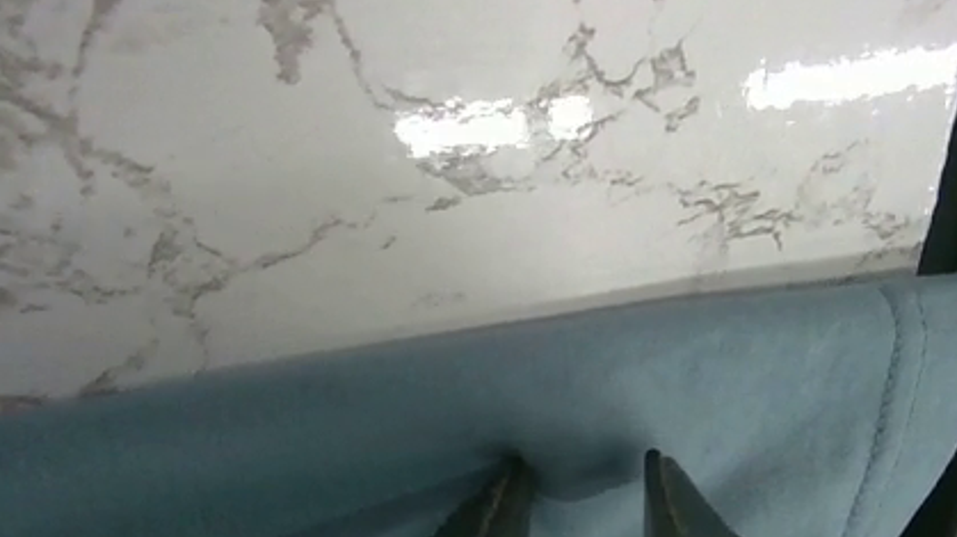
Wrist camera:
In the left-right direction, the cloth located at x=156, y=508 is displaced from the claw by 5.4 cm left.
